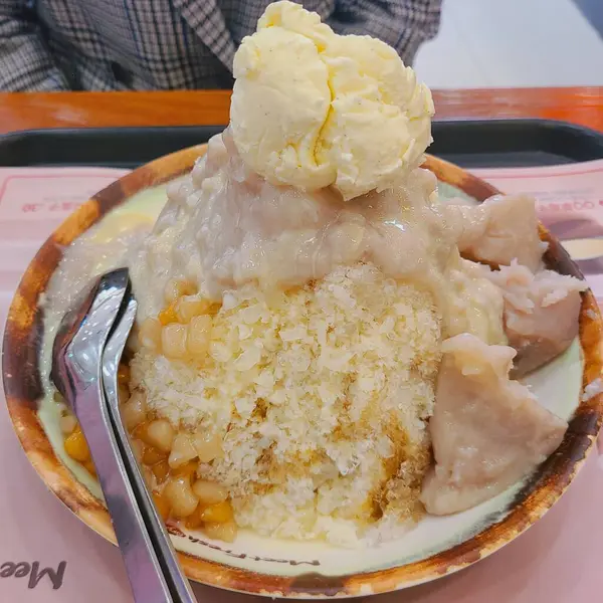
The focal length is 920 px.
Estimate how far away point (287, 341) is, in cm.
30.7
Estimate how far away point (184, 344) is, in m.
0.307
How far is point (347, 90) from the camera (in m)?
0.278
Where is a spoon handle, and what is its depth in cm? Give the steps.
Position in the image: (123, 503)
Endpoints: (86, 390), (155, 601)
Size in pixels = √((155 − 86)² + (601 − 390)²) = 222 px
Physical size ≈ 6.5 cm
Depth = focal length × physical size ÷ size in pixels = 920 × 6.5 ÷ 222 = 26.9 cm
